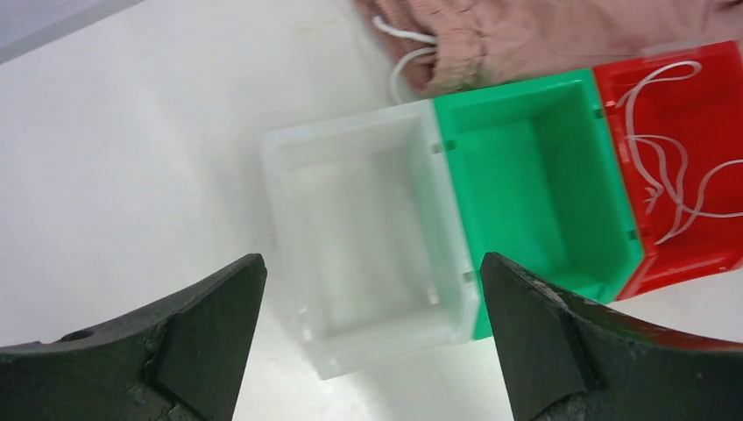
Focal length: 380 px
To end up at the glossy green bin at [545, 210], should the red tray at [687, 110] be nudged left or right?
left
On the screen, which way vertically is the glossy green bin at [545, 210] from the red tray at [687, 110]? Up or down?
down
